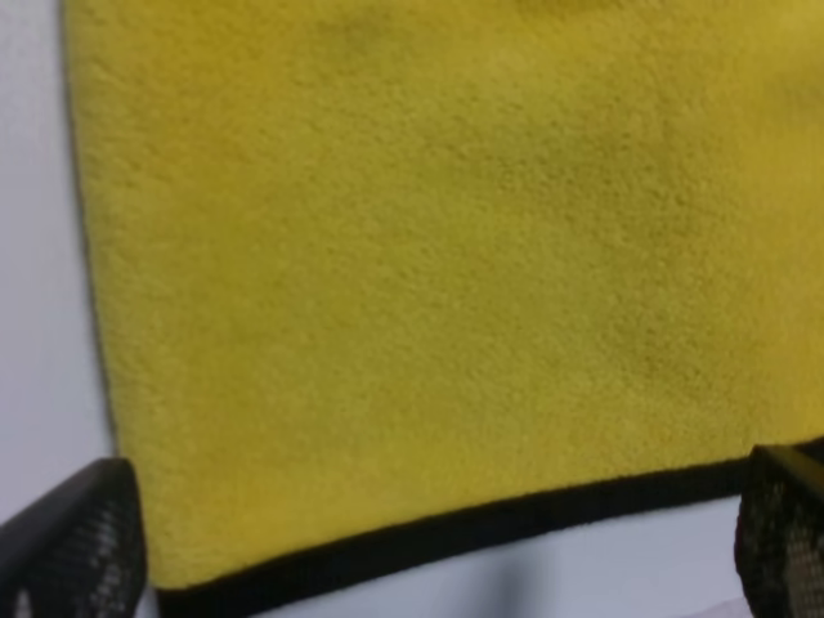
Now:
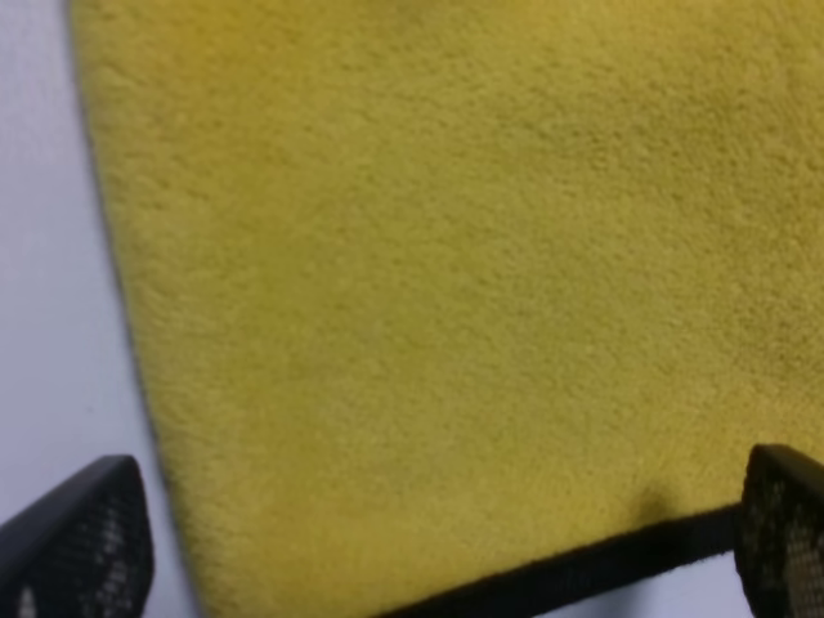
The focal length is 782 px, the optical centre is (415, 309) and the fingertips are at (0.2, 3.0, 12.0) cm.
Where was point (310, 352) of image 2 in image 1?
[250, 320]
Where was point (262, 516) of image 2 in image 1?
[197, 458]
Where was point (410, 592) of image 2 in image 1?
[320, 534]
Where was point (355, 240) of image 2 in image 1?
[296, 229]
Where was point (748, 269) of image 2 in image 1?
[623, 283]
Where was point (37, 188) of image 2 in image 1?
[25, 171]
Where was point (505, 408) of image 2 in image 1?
[414, 385]
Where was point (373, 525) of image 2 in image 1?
[293, 475]
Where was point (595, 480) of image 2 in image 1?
[486, 452]
